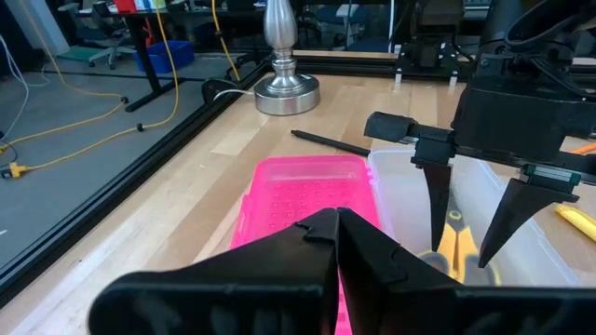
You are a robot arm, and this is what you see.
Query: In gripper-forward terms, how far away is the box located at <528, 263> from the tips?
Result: Around 12.9 cm forward.
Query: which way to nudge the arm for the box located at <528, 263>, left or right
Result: I'm going with right.
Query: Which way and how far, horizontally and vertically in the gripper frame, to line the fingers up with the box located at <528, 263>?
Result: Go 19.5 cm right and 11.5 cm down.
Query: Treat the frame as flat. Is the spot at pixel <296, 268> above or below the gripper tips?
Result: In the frame, the spot at pixel <296, 268> is below the gripper tips.
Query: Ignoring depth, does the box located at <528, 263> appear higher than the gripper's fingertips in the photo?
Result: No.
